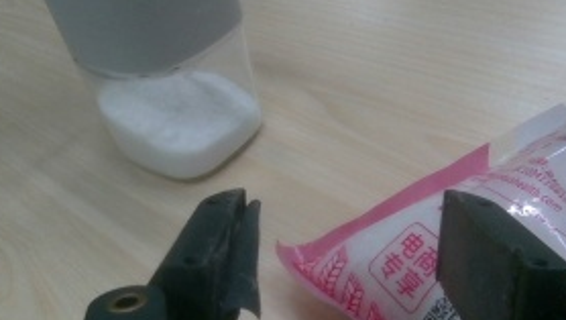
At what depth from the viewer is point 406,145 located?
242mm

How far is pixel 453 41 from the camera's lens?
1.041 feet

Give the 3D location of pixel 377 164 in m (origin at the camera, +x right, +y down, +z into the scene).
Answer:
(0.050, 0.002, 0.234)

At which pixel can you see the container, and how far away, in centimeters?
(157, 60), 19.2 centimeters

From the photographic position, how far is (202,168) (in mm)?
235

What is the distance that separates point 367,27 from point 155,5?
0.688 ft

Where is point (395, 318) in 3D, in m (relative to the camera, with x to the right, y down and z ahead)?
(0.036, 0.051, 0.138)

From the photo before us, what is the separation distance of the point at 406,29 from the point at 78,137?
0.799ft

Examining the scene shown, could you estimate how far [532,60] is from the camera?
290mm

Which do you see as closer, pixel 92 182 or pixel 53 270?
pixel 53 270

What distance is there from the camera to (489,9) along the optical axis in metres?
0.349

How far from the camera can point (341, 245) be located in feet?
0.553

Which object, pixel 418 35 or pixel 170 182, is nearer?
pixel 170 182

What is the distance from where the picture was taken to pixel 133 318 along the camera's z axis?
0.062 metres

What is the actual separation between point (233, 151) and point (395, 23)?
18.4 cm

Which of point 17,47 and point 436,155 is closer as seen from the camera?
point 436,155

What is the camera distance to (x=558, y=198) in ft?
0.440

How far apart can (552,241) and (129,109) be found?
0.619ft
